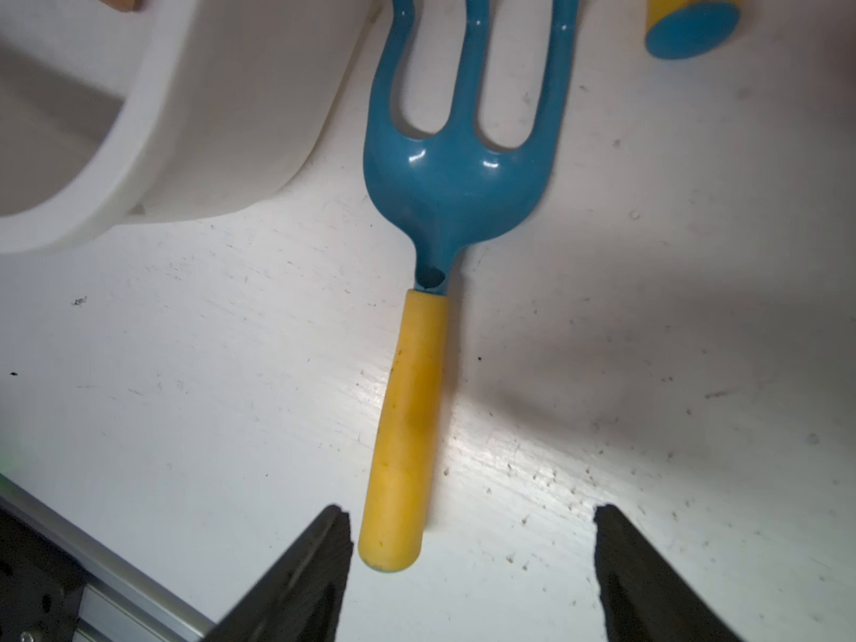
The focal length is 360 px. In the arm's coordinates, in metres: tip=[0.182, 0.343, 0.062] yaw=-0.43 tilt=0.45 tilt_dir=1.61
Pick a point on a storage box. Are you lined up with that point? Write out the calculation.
Storage box: pixel (219, 112)
Spot straight below the gripper: (494, 441)
Offset right in the picture ~ -0.058 m
Offset up in the picture ~ 0.097 m
Picture right, in the arm's axes = (cos(yaw), sin(yaw)) = (cos(-0.43), sin(-0.43)) = (0.909, -0.417)
Picture up, in the arm's axes = (-sin(yaw), cos(yaw)) = (0.417, 0.909)
Move = offset right * picture right + offset up * picture up = -0.058 * (0.909, -0.417) + 0.097 * (0.417, 0.909) = (-0.012, 0.112) m
Target = tip + move = (0.182, 0.343) + (-0.012, 0.112) = (0.170, 0.455) m
Distance to move = sqrt((-0.012)**2 + 0.112**2) = 0.113 m
Lined up (within 0.02 m)? 0.113 >= 0.02, so no
